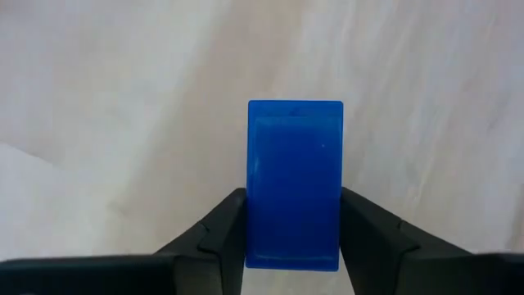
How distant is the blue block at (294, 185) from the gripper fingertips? 0.7 in.
